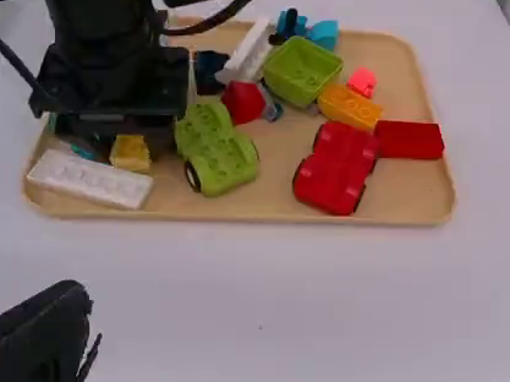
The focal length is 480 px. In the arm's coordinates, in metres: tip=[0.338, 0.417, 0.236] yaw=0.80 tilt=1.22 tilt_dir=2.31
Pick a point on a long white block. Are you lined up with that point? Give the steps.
Long white block: at (91, 180)
Where the gripper would land if lowered vertically: below the image
Offset right in the image ≈ -0.151 m
Offset up in the image ≈ 0.204 m
Image right, in the arm's axes = (cos(yaw), sin(yaw)) = (cos(0.80), sin(0.80)) = (0.697, 0.717)
Image up, in the arm's axes = (-sin(yaw), cos(yaw)) = (-0.717, 0.697)
Move = offset right × image right + offset up × image up = -0.151 × (0.697, 0.717) + 0.204 × (-0.717, 0.697) = (-0.252, 0.034) m
New position = tip + move = (0.338, 0.417) + (-0.252, 0.034) = (0.086, 0.451) m
Distance to move = √((-0.252)² + 0.034²) = 0.254 m
Lined up (within 0.02 m)? 0.254 ≥ 0.02, so no
